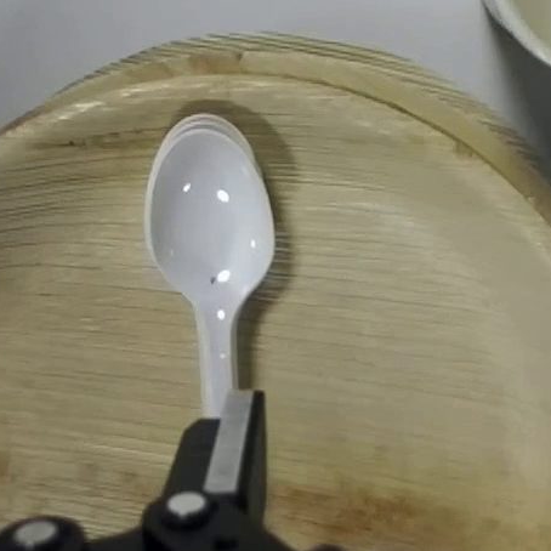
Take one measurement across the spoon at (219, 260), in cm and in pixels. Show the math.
Actual size ≈ 3.5 cm
Opposite edges: (165, 279), (273, 243)
Size in the image = √((273 - 165)² + (279 - 243)²) = 114 px
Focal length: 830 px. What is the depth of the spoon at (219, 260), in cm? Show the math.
Depth = focal length × actual size / size in the image = 830 × 3.5 / 114 = 25.5 cm
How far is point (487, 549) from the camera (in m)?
0.288
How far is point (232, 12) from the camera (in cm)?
26.8
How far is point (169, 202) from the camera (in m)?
0.245
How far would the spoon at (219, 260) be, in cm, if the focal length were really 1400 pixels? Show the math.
Depth = focal length × actual size / size in the image = 1400 × 3.5 / 114 = 43.0 cm
